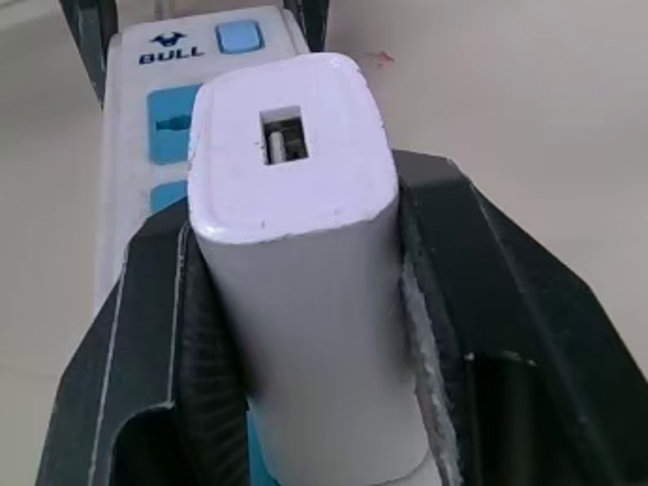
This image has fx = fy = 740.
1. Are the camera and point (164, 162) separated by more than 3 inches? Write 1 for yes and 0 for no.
1
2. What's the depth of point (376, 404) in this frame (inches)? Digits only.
3.7
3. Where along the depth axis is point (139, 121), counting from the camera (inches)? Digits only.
6.9
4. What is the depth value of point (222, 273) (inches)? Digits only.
3.0
